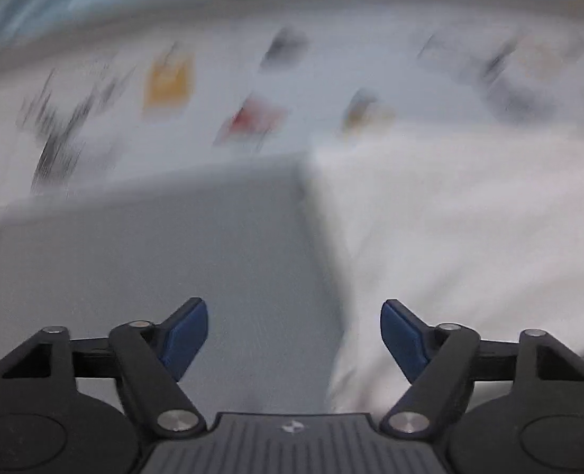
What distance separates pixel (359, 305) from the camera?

33.9 centimeters

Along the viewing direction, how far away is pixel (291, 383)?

30.5 centimeters

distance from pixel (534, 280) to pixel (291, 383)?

26.0 centimeters

